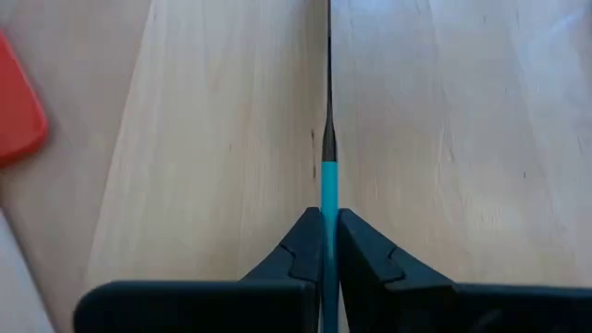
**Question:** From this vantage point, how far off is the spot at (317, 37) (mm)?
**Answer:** 136

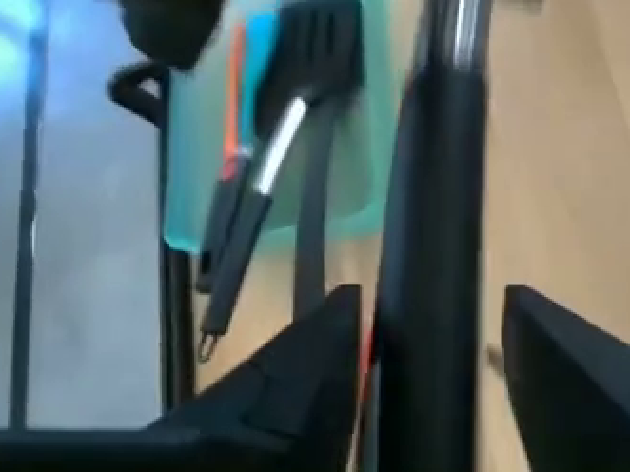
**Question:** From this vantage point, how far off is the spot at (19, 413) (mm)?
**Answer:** 1804

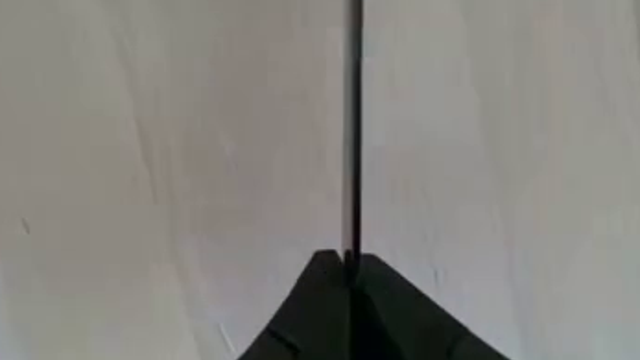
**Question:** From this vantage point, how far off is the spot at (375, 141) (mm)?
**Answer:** 167

